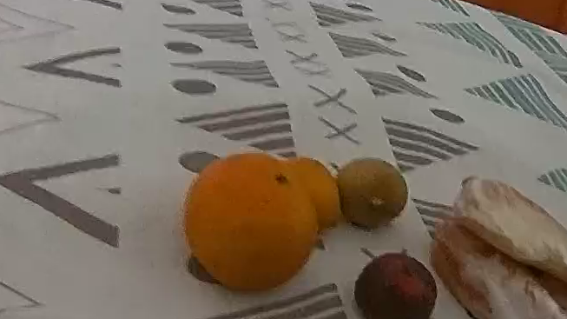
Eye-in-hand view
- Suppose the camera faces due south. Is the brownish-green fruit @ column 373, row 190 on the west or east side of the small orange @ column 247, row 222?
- west
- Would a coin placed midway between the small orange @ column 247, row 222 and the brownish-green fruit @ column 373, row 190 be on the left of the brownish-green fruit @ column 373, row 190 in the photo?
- yes
